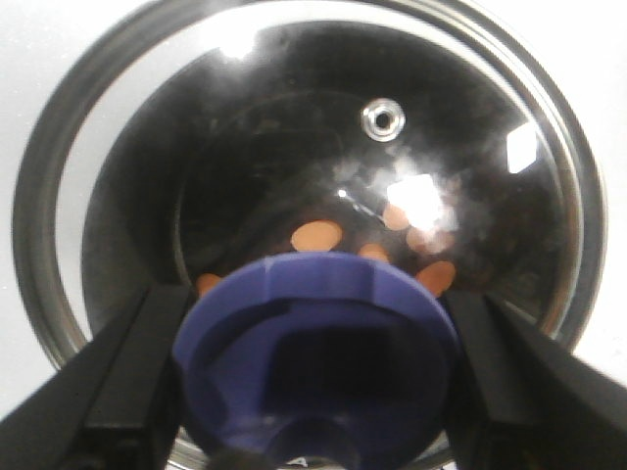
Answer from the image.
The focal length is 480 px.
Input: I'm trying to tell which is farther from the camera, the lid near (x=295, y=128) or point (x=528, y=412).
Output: The lid near (x=295, y=128).
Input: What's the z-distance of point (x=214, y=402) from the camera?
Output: 3.7 inches.
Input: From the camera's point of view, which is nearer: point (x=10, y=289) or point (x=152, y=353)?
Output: Point (x=152, y=353).
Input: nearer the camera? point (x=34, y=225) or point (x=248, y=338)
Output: Point (x=248, y=338).
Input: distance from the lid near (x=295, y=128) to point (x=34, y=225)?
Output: 5.1 inches.
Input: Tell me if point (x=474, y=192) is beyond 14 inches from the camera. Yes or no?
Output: No.
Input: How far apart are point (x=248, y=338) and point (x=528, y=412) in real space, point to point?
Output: 2.0 inches.
